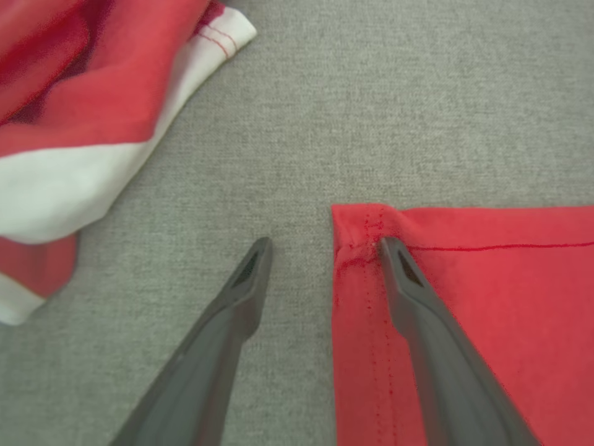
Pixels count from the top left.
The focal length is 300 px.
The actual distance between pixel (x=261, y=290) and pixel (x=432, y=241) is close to 6 cm.
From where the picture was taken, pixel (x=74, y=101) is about 9 cm away.
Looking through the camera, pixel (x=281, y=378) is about 9 cm away.
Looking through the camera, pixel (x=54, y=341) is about 10 cm away.
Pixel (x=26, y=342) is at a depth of 10 cm.
